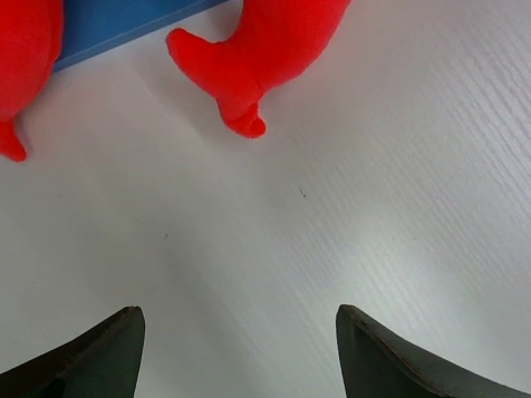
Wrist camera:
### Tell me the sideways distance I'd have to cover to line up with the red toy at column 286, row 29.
right by 20 millimetres

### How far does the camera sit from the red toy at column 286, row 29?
186 millimetres

